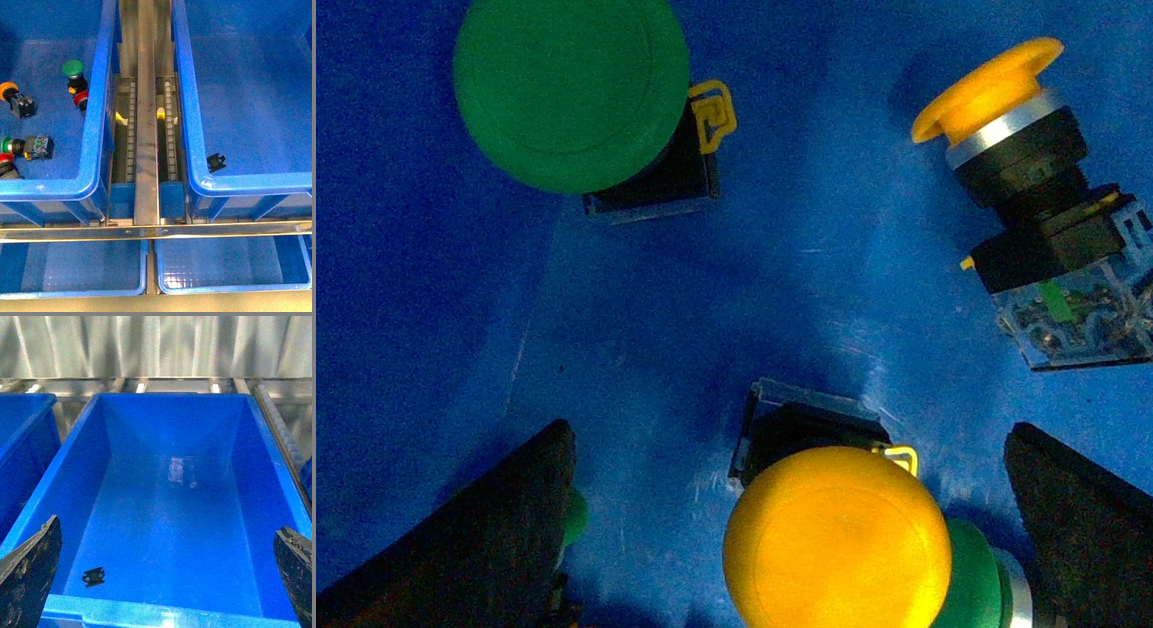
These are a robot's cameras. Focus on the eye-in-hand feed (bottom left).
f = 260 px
The range from the camera to pixel x=270, y=457 is 44 cm.
The distance from the camera to pixel x=156, y=616 is 21 cm.
In camera coordinates, pixel x=111, y=618 has a depth of 21 cm.
In camera coordinates, pixel x=34, y=428 has a depth of 53 cm.
In this image, the depth of pixel x=60, y=454 is roughly 44 cm.
The difference in camera distance, pixel x=12, y=442 minus pixel x=50, y=496, is 7 cm.
The 3D distance between pixel x=60, y=454 and pixel x=270, y=457 comes to 36 cm.
